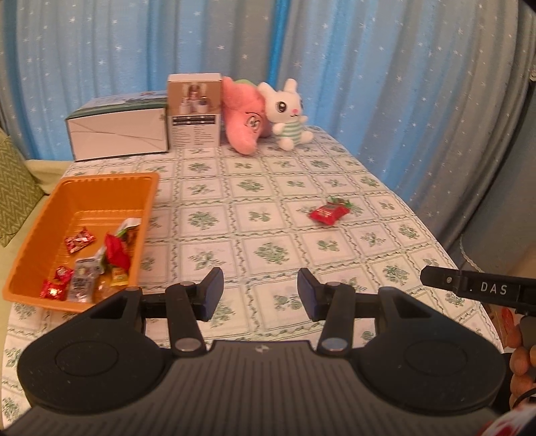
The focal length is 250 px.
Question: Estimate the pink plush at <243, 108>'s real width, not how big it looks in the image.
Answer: Around 11.1cm

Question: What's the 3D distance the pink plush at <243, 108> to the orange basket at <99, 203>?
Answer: Around 41.8cm

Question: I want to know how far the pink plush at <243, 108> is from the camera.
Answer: Around 61.0cm

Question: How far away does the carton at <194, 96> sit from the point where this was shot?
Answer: Around 53.9cm

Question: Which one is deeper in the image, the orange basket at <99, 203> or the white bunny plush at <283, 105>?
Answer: The white bunny plush

